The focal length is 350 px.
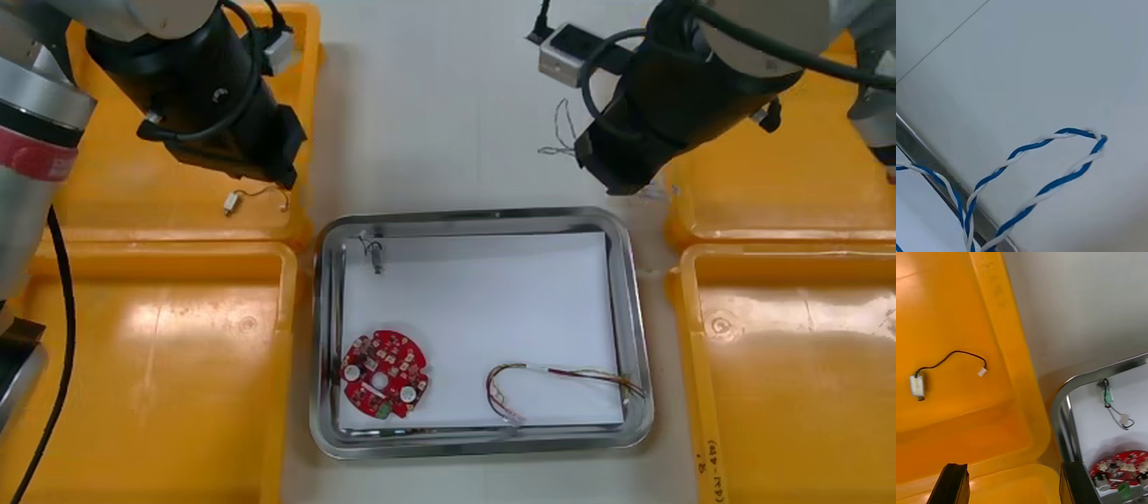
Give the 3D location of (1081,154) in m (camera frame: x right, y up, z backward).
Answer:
(0.039, -0.019, -0.232)

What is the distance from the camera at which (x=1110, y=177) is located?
9.21 inches

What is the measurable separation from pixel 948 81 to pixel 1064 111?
77mm

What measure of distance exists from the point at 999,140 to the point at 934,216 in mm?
69

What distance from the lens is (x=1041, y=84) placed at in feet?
0.746

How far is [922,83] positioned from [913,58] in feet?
0.055

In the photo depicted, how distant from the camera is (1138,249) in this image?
9.38 inches

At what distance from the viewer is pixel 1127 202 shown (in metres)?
0.235

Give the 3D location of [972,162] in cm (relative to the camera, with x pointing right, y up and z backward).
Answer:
(-3.3, -2.4, -23.0)

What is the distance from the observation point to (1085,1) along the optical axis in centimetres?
22.3

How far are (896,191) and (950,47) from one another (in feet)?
0.337

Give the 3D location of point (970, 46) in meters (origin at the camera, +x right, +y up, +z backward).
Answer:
(-0.033, 0.050, -0.224)

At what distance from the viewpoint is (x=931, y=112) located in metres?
0.226

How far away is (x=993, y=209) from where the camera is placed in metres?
0.233

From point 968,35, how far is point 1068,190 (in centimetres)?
12.0

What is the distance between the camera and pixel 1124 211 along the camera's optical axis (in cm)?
23.6

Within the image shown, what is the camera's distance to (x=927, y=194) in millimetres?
227

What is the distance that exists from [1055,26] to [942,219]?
14.5 cm
